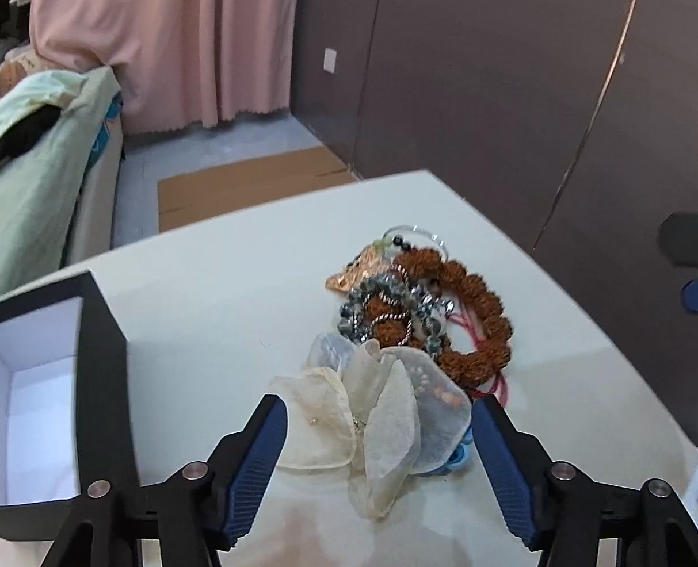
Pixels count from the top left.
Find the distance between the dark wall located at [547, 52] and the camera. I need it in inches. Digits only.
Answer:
18.0
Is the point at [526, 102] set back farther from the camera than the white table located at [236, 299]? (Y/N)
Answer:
Y
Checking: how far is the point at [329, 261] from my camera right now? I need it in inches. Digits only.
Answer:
9.6
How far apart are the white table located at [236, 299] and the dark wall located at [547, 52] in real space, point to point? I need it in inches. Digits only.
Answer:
25.3
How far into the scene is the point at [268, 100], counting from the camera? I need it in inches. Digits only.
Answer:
57.7
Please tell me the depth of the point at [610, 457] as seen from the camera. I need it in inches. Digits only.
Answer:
5.8
